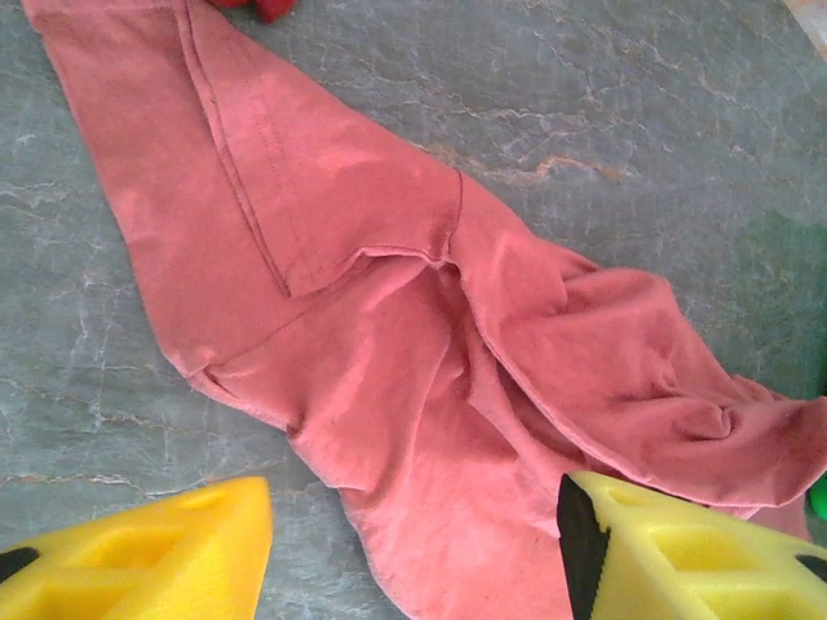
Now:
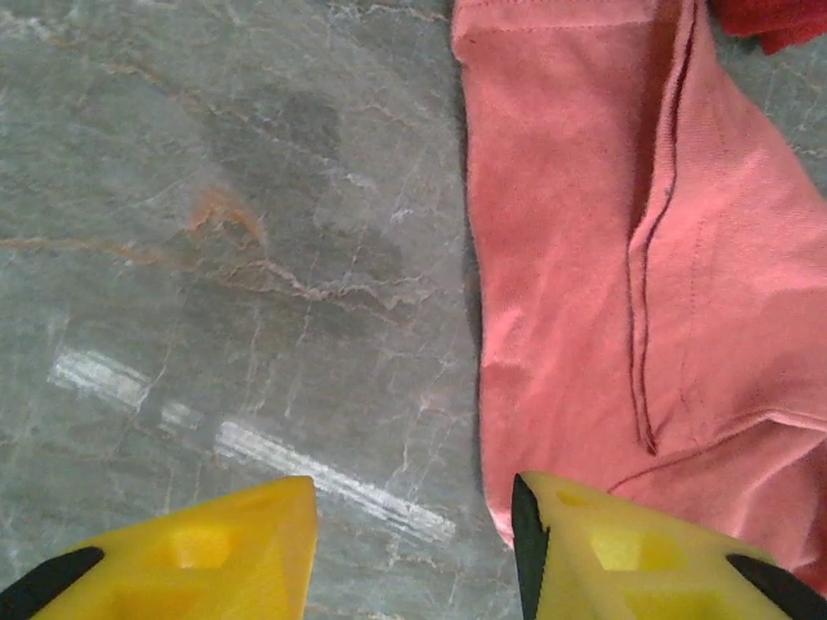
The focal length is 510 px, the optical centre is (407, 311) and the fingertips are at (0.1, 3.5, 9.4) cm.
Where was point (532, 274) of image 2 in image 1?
[138, 169]
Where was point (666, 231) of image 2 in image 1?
[232, 131]
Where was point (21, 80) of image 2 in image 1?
out of view
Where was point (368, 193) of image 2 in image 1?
out of view
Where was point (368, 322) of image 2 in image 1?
[18, 218]
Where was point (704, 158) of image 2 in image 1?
[228, 76]
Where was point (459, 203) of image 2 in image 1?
[72, 128]
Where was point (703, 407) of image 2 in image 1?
[317, 255]
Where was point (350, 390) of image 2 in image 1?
[16, 273]
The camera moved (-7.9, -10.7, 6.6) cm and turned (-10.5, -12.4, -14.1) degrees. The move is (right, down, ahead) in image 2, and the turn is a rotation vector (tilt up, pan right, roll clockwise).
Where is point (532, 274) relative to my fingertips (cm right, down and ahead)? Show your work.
Same point in image 1: (138, 169)
Lens distortion: small
Corrected for the turn = (138, 169) rotated by (10.5, 12.4, 14.1) degrees = (303, 29)
Parallax in y = 29 − 274 = -245 px
Pixels from centre = 29 − 311 = -282 px
Depth = (focal length × move down − pixels from centre × move ahead) ÷ parallax = (510 × (-10.7) − (-282) × 6.6) ÷ (-245) = (-5457 − (-1861.2)) ÷ (-245) = -3595.8 ÷ (-245) = 14.7 cm
Right of the camera = (x − centre x) × depth ÷ focal length = (532 − 407) × 14.7 ÷ 510 = 3.6 cm
Down from the camera = (y − centre y) × depth ÷ focal length = (274 − 311) × 14.7 ÷ 510 = -1.1 cm
From the fingertips = (right, down, depth) − fingertips = (3.6, -1.1, 14.7) − (0.1, 3.5, 9.4) = (3.5, -4.6, 5.3) cm
If I closed now, would that point be between the fingertips? no
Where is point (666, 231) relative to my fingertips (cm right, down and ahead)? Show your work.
Same point in image 1: (232, 131)
Lens distortion: small
Corrected for the turn = (232, 131) rotated by (10.5, 12.4, 14.1) degrees = (400, 1)
Parallax in x = 400 − 666 = -266 px
Pixels from centre = 400 − 407 = -7 px
Depth = (focal length × move right − pixels from centre × move ahead) ÷ parallax = (510 × (-7.9) − (-7) × 6.6) ÷ (-266) = (-4029 − (-46.2)) ÷ (-266) = -3982.8 ÷ (-266) = 15.0 cm
Right of the camera = (x − centre x) × depth ÷ focal length = (666 − 407) × 15.0 ÷ 510 = 7.6 cm
Down from the camera = (y − centre y) × depth ÷ focal length = (231 − 311) × 15.0 ÷ 510 = -2.4 cm
From the fingertips = (right, down, depth) − fingertips = (7.6, -2.4, 15.0) − (0.1, 3.5, 9.4) = (7.5, -5.9, 5.6) cm
If I closed now, would that point be between the fingertips? no
